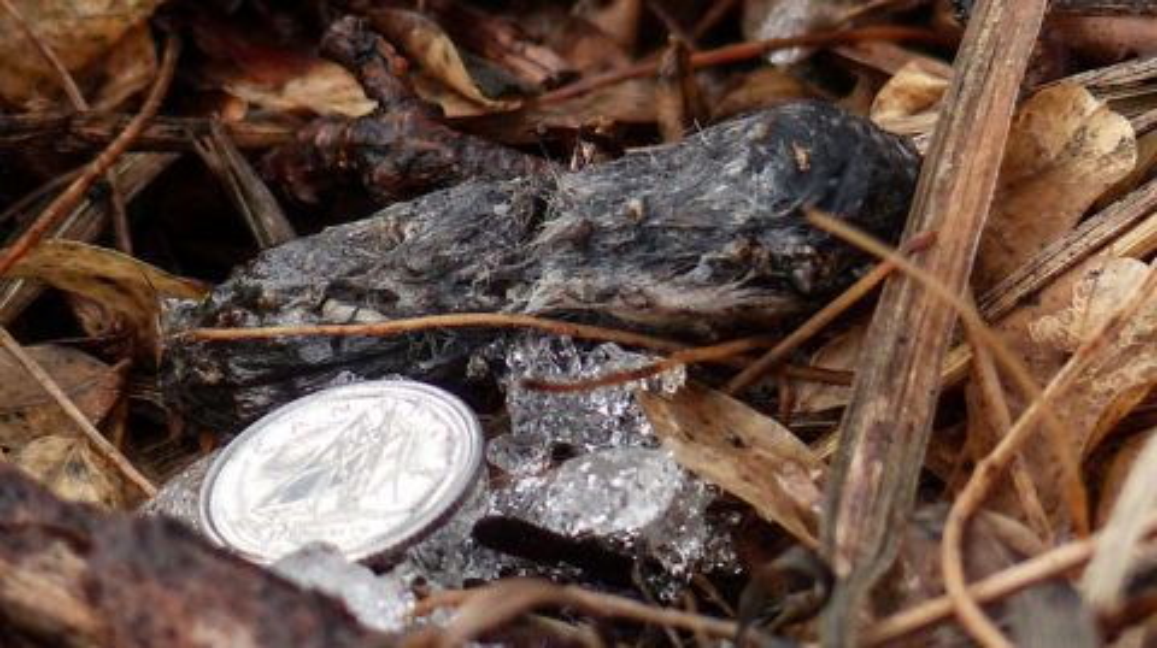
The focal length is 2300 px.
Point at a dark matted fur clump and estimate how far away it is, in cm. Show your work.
Pixel: (562, 256)
Opposite edges: (172, 350), (917, 169)
Size in the image = sqrt((917 - 172)^2 + (350 - 169)^2) = 767 px
Actual size ≈ 4.9 cm
Depth = focal length * actual size / size in the image = 2300 * 4.9 / 767 = 14.7 cm
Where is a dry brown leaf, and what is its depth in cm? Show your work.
Pixel: (1052, 177)
Opposite edges: (977, 290), (1100, 102)
Size in the image = sqrt((1100 - 977)^2 + (290 - 102)^2) = 225 px
Actual size ≈ 1.4 cm
Depth = focal length * actual size / size in the image = 2300 * 1.4 / 225 = 14.3 cm
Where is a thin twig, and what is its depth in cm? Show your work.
Pixel: (432, 324)
Opposite edges: (181, 333), (683, 348)
Size in the image = sqrt((683 - 181)^2 + (348 - 333)^2) = 502 px
Actual size ≈ 3.2 cm
Depth = focal length * actual size / size in the image = 2300 * 3.2 / 502 = 14.7 cm
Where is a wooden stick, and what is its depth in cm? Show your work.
Pixel: (746, 56)
Opposite edges: (538, 99), (943, 37)
Size in the image = sqrt((943 - 538)^2 + (99 - 37)^2) = 410 px
Actual size ≈ 3.2 cm
Depth = focal length * actual size / size in the image = 2300 * 3.2 / 410 = 18.0 cm
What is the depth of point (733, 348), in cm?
14.5
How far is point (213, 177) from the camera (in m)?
0.173
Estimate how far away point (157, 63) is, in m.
0.178
